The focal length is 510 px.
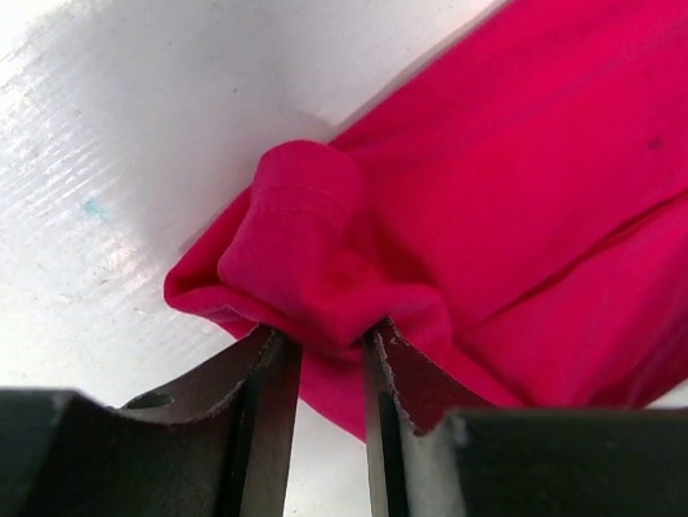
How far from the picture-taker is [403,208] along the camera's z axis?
15.3 cm

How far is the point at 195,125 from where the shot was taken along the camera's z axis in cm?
12.5

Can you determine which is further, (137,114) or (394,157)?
(394,157)

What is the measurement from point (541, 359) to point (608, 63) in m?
0.113

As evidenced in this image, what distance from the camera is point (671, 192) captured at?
0.182m

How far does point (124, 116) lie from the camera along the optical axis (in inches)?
4.70

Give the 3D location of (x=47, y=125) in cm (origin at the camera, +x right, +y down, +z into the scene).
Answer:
(-6.8, -3.1, 11.5)

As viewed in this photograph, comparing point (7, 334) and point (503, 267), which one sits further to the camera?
point (503, 267)

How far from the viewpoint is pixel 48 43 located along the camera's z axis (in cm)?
10.7

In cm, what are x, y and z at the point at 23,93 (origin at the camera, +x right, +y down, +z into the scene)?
(-7.1, -3.7, 11.1)

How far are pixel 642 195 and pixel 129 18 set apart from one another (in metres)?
0.172

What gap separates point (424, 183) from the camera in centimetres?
15.2

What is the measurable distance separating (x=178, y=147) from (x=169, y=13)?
31 mm

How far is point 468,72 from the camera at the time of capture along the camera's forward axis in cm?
13.7

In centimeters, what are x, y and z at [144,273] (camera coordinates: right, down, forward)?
(-5.6, 0.4, 14.2)

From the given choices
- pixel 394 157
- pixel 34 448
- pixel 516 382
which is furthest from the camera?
pixel 516 382

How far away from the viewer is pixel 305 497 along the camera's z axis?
21.7 centimetres

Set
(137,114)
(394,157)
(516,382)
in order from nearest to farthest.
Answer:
(137,114) → (394,157) → (516,382)

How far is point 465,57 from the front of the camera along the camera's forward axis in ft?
0.443

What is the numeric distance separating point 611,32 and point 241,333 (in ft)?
0.457

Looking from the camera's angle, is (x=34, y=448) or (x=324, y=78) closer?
(x=34, y=448)

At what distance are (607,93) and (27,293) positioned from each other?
17.8 cm

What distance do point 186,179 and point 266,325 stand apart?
0.147ft
